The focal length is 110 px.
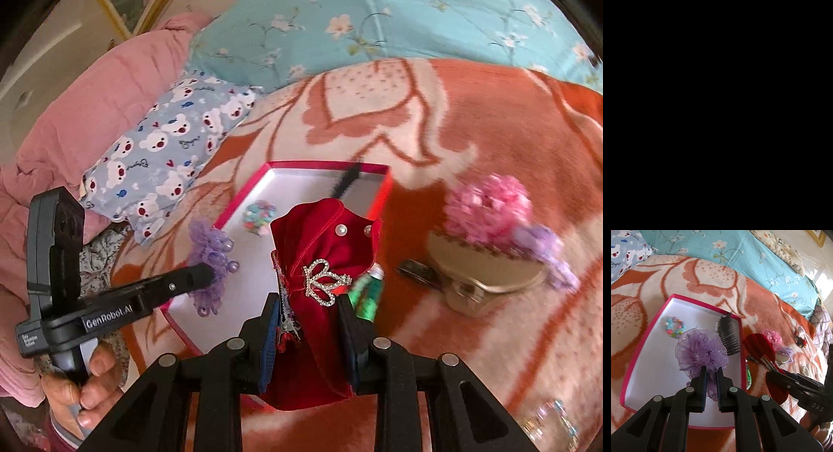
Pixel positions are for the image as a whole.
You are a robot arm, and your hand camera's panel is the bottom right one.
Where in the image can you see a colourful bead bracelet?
(674, 327)

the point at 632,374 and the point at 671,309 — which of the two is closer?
the point at 632,374

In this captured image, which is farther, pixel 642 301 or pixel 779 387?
pixel 642 301

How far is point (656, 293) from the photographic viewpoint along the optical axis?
0.846 feet

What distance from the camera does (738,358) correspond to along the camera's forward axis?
0.795 feet

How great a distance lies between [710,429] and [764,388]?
0.163m

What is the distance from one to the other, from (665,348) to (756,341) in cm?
17.0

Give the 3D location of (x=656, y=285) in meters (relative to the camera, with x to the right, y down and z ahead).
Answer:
(-0.216, -0.190, 0.272)

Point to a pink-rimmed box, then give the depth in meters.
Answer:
(637, 348), 0.136 meters

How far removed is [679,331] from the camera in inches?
8.58

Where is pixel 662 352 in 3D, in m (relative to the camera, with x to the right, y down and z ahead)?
(-0.113, 0.022, 0.180)

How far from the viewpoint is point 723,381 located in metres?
0.091

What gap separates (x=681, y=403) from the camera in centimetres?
6.0

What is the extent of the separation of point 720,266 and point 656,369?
47.9cm

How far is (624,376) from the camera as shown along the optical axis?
0.384 feet

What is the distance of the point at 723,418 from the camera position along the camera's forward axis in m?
0.157

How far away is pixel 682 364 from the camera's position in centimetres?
11.3

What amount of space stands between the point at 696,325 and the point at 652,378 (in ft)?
0.529

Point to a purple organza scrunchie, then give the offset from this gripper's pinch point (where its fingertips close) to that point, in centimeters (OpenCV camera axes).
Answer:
[701,351], offset (-0.9, -2.4, -1.2)

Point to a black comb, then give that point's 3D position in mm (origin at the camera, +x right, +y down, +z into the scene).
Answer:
[728,334], at (16, -16, 254)
